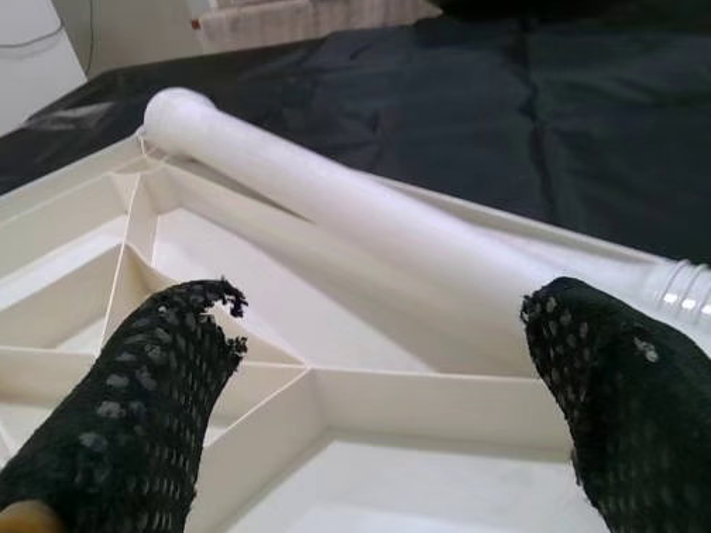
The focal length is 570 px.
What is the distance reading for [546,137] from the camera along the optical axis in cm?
37.5

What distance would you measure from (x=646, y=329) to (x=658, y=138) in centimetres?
31.9

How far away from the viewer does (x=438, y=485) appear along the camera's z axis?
183 millimetres

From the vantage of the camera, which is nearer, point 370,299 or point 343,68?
point 370,299

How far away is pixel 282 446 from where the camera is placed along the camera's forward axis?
0.635 feet

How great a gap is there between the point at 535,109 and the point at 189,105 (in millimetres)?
242

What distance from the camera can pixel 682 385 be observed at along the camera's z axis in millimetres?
68

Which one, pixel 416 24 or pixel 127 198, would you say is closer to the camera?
pixel 127 198

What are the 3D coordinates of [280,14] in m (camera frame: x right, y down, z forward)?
(-0.139, -0.461, 1.040)

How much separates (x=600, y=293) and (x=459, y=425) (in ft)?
0.352

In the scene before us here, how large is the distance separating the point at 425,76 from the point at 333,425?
405mm

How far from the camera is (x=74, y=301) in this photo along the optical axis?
0.283 metres

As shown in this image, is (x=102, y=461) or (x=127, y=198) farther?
(x=127, y=198)

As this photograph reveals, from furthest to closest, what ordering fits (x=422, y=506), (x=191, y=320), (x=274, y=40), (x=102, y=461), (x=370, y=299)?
(x=274, y=40)
(x=370, y=299)
(x=422, y=506)
(x=191, y=320)
(x=102, y=461)

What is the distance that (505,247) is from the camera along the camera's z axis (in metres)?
0.201

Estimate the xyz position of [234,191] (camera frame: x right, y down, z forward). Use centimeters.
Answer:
(-6.9, -4.3, 32.3)

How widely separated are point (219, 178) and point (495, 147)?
0.582 ft

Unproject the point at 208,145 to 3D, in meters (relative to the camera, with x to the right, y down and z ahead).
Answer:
(-0.089, -0.073, 0.341)

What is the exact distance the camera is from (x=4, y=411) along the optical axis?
0.239 metres

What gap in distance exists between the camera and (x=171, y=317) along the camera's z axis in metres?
0.082

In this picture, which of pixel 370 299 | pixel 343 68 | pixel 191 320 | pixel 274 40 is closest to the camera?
pixel 191 320

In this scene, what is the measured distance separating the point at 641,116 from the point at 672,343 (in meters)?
0.353

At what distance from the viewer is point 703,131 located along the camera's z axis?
34.6 centimetres
